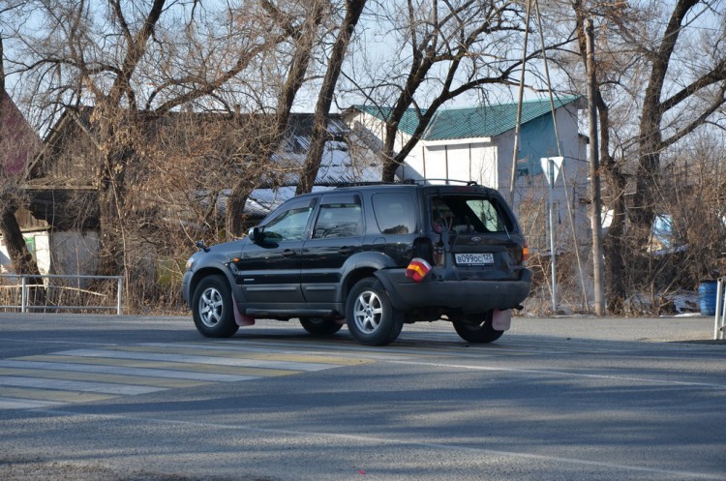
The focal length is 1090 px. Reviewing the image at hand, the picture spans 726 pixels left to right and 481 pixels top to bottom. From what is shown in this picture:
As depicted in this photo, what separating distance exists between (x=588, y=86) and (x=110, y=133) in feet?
38.6

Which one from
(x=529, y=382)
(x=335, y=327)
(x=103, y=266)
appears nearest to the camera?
(x=529, y=382)

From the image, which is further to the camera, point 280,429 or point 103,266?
point 103,266

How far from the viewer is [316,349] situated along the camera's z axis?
42.7ft

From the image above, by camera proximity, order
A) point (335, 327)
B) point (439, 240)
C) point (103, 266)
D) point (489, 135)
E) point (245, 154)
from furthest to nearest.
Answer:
point (489, 135)
point (103, 266)
point (245, 154)
point (335, 327)
point (439, 240)

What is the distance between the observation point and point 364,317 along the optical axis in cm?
1298

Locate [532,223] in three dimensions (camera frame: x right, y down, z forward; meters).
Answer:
(4.14, -0.42, 26.66)

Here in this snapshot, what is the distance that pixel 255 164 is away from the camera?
24828 millimetres

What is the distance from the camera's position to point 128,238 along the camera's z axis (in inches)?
1075

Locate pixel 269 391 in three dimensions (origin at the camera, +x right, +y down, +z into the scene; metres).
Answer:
(-0.83, 1.33, 9.66)

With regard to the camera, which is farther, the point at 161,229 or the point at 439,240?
the point at 161,229

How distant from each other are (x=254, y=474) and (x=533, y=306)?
54.5ft

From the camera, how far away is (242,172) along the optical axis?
2497cm

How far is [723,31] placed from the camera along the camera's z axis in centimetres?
2652

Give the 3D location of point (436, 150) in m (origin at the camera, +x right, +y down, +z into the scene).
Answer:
(3.55, -4.37, 53.09)

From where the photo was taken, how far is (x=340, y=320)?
1469 cm

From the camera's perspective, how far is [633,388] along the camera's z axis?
31.6 feet

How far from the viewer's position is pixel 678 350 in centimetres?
1333

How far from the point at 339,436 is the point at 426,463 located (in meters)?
1.05

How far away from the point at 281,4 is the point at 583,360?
1520 cm

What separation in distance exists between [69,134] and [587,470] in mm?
25956

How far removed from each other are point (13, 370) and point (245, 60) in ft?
47.5

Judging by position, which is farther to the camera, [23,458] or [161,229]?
[161,229]
